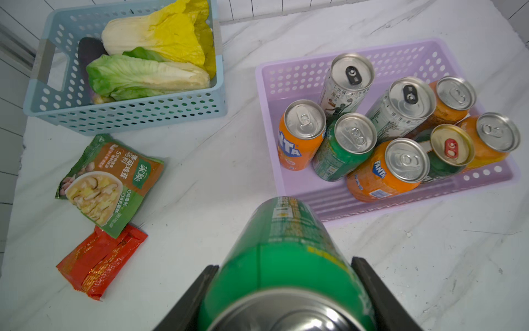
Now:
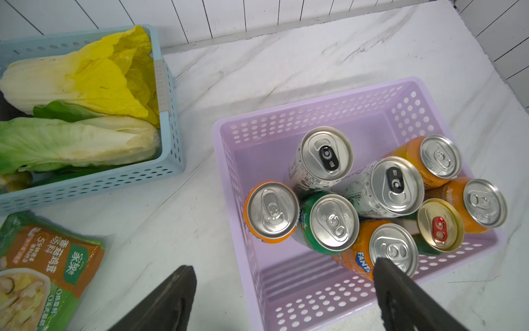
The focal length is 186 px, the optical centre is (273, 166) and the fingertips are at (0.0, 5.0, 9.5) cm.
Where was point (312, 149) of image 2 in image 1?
[339, 70]
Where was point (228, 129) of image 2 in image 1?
[267, 74]
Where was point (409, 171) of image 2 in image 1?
[423, 90]
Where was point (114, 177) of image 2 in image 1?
[177, 105]
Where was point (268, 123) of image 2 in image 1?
[300, 73]
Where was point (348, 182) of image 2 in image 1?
[368, 110]
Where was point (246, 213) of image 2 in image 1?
[283, 122]
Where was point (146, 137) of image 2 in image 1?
[202, 77]
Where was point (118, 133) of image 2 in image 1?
[183, 70]
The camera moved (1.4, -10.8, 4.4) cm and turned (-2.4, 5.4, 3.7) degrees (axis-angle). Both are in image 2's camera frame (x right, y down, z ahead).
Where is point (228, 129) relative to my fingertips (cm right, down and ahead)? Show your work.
Same point in image 1: (267, 74)
Lens distortion: small, but non-square pixels can throw off triangulation
Depth by eye ≈ 26.2 cm
Right of the camera ≈ -6.4 cm
Down from the camera ≈ -4.9 cm
Offset = (right, down, depth) - fingertips = (-6.4, -4.9, 26.2) - (0.0, 5.0, 9.5) = (-6.4, -9.9, 16.7) cm
Between the fingers? no
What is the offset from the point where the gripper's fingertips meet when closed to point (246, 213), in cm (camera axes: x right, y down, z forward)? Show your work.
Same point in image 1: (283, 122)
Lens distortion: small
Corrected for the turn = (283, 122) rotated by (2.4, -5.4, -3.7) degrees = (262, 114)
Shift in y = 114 - 213 = -99 px
Pixels from centre = 114 - 166 = -52 px
Depth = (focal length * move down - pixels from centre * move ahead) / shift = (186 * (-10.8) - (-52) * 4.4) / (-99) = (-2008.8 - (-228.8)) / (-99) = -1780 / (-99) = 18.0 cm
Right of the camera ≈ -2.6 cm
Down from the camera ≈ 4.2 cm
Offset = (right, down, depth) - fingertips = (-2.6, 4.2, 18.0) - (0.0, 5.0, 9.5) = (-2.6, -0.8, 8.5) cm
Between the fingers? no
